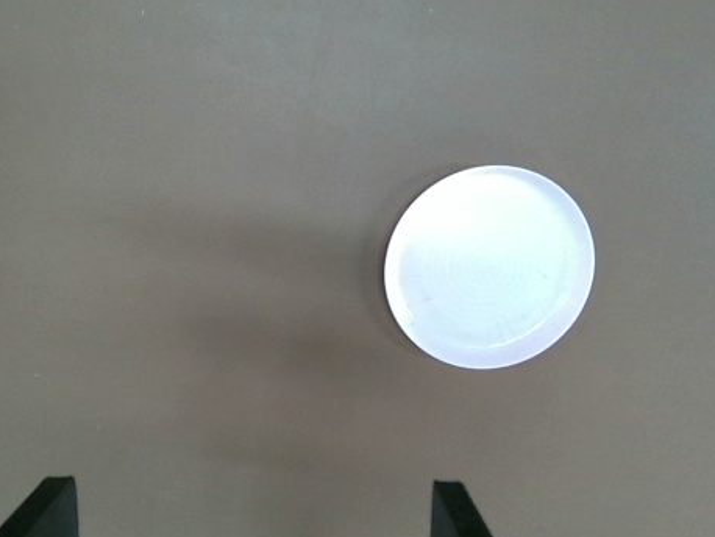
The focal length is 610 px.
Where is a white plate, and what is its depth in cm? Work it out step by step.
Position in the image: (489, 269)
Opposite edges: (384, 266), (594, 266)
Apparent size = 594 - 384 = 210 px
True size ≈ 18.7 cm
Depth = focal length × true size / apparent size = 610 × 18.7 / 210 = 54.3 cm
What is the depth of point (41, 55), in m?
0.51
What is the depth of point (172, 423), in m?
0.59
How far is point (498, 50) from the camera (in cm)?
50.4
